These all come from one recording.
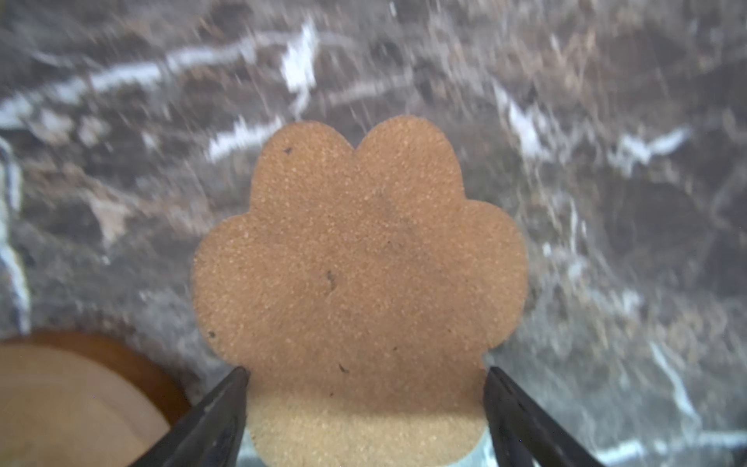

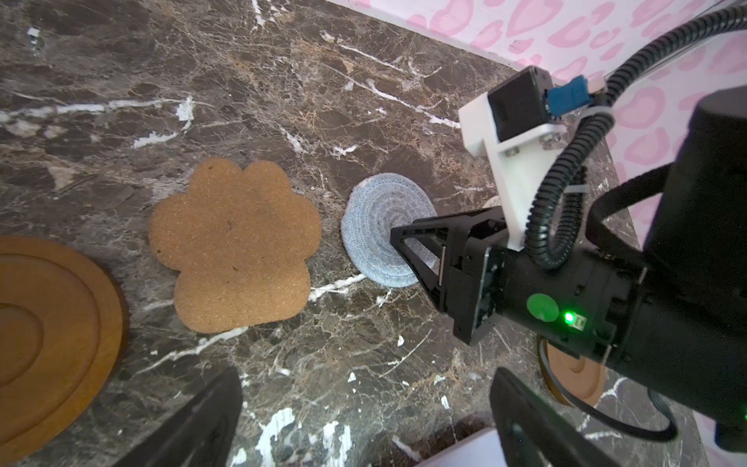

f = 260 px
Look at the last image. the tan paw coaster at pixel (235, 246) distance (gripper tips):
142 mm
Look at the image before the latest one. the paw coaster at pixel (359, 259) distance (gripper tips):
42 mm
